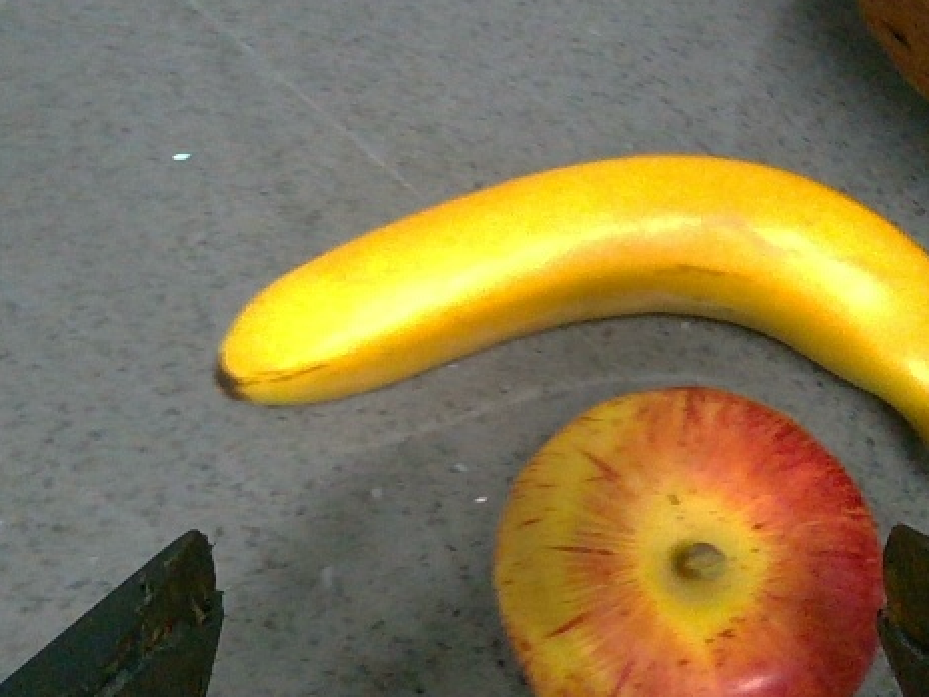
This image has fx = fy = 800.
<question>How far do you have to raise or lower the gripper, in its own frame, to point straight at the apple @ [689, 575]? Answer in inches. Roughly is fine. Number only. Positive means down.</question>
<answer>1</answer>
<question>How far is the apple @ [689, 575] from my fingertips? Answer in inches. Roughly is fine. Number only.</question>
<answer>2</answer>
